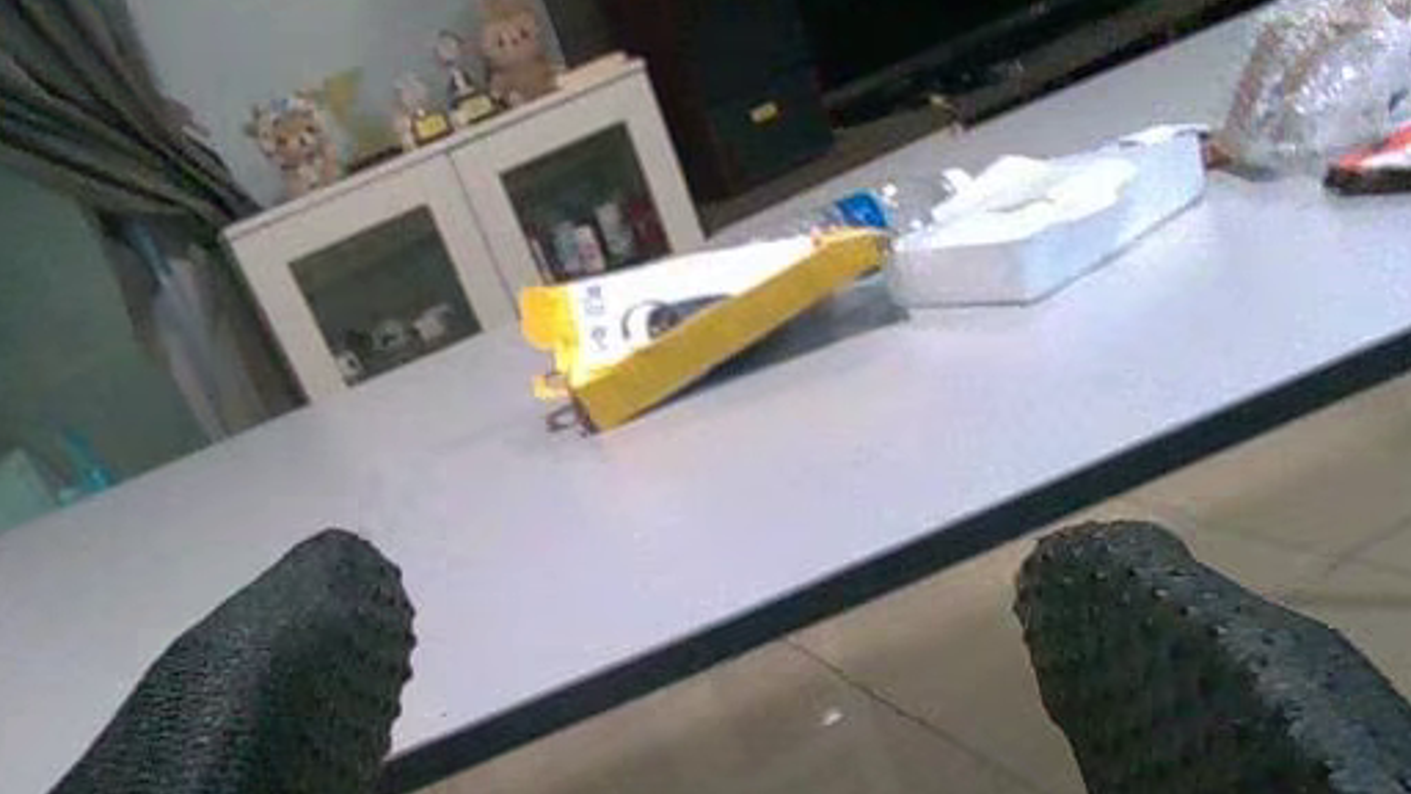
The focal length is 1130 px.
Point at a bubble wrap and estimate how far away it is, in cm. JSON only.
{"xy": [1335, 53], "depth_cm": 55.0}
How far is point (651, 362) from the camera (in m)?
0.577
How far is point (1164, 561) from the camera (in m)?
0.086
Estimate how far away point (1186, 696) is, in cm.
7.7
